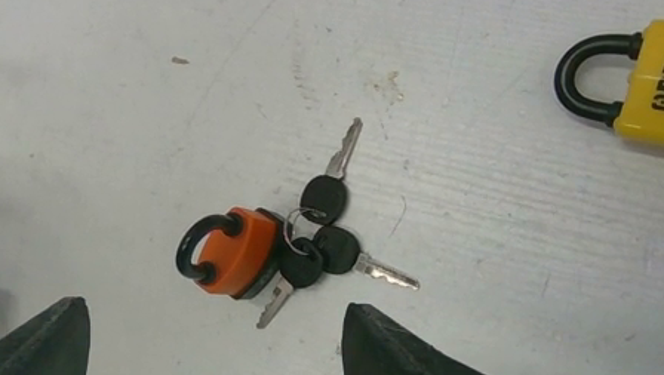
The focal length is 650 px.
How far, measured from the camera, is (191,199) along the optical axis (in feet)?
1.153

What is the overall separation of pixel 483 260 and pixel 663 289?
0.067 m

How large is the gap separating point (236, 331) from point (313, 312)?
0.045 meters

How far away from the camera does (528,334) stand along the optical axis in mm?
283

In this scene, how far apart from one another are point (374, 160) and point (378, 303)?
0.068 meters

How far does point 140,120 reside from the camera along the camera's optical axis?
37.2cm

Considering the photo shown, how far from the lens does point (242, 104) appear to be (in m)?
0.349

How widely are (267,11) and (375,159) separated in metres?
0.104

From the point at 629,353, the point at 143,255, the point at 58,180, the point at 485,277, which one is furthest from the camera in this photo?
the point at 58,180

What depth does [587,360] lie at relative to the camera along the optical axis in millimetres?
274

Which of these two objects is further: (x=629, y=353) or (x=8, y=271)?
(x=8, y=271)

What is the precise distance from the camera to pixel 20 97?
41.1 cm

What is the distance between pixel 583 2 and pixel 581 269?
112 mm

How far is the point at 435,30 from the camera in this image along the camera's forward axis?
0.317 meters

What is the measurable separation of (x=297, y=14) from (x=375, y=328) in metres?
0.252

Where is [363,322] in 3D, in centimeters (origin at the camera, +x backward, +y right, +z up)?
(-12.9, 0.6, -2.7)

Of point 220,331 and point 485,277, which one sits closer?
point 485,277

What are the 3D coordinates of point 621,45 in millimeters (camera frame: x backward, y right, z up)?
(-275, 111, 55)

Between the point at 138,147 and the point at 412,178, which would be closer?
the point at 412,178

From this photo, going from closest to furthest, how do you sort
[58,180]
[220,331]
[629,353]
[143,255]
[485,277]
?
[629,353] < [485,277] < [220,331] < [143,255] < [58,180]

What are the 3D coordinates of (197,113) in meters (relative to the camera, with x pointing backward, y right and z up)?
(-0.358, -0.076, 0.042)

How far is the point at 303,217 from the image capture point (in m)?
0.326

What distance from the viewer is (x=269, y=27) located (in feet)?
1.146
